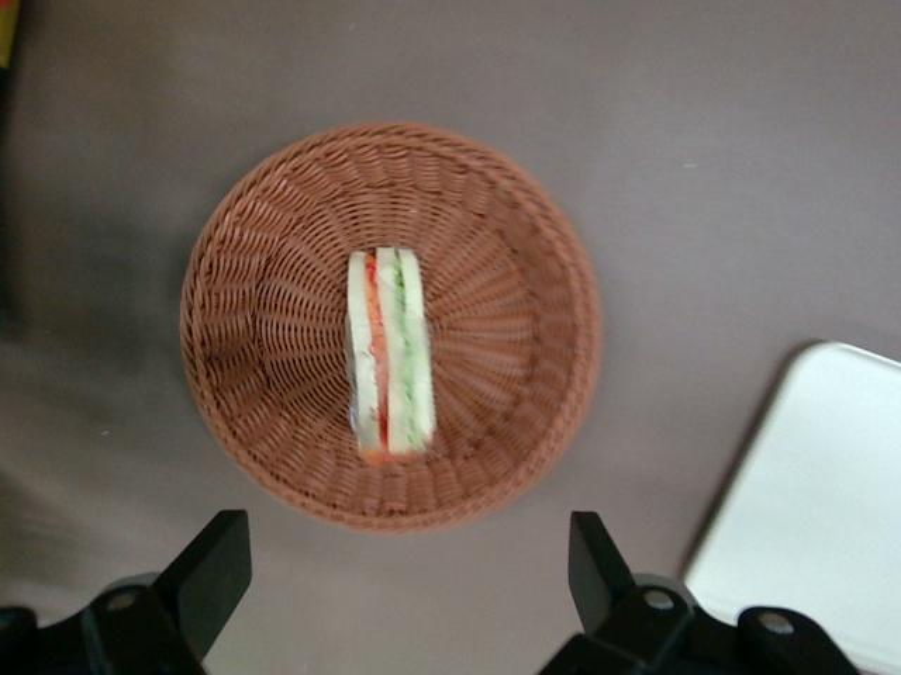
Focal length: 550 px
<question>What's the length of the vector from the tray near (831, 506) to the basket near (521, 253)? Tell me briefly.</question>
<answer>About 34.6 cm apart.</answer>
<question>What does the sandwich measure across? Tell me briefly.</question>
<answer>5.4 cm, roughly.</answer>
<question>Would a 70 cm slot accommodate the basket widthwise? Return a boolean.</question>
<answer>True</answer>
